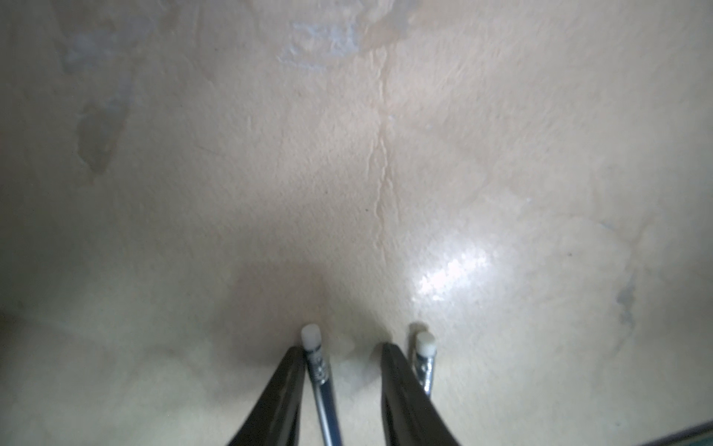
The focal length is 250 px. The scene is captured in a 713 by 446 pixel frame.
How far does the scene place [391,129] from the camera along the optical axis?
0.074 metres

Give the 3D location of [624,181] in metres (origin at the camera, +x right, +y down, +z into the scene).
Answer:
(0.087, -0.010, 0.078)

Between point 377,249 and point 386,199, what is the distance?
0.015 m

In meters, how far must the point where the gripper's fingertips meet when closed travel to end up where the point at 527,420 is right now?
0.074

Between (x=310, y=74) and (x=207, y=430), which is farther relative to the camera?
(x=207, y=430)

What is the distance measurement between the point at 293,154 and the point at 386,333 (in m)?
0.063

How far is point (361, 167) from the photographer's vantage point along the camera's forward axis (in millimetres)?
76

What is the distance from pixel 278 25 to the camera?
67 millimetres

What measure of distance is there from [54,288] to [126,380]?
0.123 feet

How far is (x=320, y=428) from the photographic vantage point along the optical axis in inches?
3.69

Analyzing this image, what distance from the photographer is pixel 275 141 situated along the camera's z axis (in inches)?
2.90

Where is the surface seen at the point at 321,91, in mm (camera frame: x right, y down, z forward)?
(-7, -33, 71)

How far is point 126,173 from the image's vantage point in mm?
74

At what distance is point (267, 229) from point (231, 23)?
54 millimetres

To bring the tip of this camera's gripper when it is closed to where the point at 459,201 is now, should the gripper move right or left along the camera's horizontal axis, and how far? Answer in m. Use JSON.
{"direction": "right", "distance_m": 0.035}

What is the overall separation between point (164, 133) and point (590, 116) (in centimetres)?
12.5

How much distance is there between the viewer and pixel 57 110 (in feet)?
0.228

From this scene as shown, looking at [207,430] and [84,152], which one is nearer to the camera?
[84,152]

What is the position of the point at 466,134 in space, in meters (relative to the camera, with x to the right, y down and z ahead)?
(0.036, -0.023, 0.074)

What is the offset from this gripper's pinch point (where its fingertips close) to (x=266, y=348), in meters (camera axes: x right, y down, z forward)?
(-0.027, -0.008, -0.010)

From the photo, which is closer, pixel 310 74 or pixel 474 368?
pixel 310 74

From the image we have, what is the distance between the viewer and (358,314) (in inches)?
3.29

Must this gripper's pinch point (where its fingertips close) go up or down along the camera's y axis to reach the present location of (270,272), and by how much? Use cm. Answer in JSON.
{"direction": "up", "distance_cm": 3.4}

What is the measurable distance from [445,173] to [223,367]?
97 mm

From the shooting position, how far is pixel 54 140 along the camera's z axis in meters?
0.071
